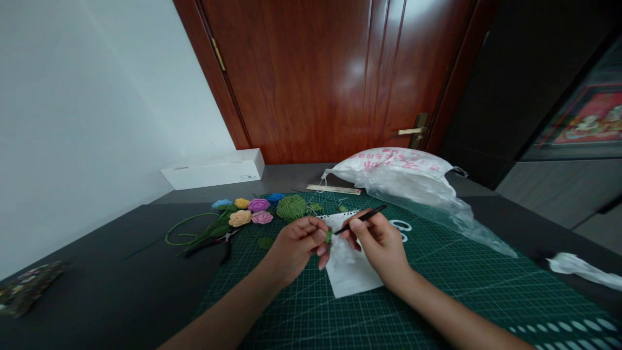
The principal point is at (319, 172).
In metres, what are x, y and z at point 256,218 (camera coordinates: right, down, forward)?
(-0.164, 0.161, 0.404)

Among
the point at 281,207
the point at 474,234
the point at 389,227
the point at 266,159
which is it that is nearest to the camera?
the point at 389,227

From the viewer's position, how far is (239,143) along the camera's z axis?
0.823 meters

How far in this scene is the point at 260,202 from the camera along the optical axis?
1.471 feet

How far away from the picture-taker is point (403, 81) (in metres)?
0.649

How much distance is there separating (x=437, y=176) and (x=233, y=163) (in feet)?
2.237

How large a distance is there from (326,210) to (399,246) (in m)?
0.265

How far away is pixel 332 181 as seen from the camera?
91.2 cm

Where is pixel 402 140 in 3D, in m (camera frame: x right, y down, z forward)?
(0.433, -0.220, 0.793)

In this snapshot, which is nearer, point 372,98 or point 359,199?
point 359,199

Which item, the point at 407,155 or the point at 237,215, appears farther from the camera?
the point at 407,155

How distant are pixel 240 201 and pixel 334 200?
0.951ft

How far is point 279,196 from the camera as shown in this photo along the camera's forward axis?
50.1 centimetres

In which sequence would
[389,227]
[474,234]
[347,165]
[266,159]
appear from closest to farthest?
[389,227] < [474,234] < [347,165] < [266,159]

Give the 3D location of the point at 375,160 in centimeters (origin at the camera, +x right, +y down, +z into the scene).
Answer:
(17.6, -4.9, 47.7)

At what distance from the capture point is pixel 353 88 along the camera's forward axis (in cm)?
66.7

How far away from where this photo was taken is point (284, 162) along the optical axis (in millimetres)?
909

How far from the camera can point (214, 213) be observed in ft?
1.522

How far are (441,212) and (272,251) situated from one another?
29.6cm

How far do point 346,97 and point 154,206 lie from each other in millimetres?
938

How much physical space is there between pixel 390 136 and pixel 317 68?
514mm

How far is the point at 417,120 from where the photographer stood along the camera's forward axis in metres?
0.725

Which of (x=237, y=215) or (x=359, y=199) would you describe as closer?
(x=237, y=215)
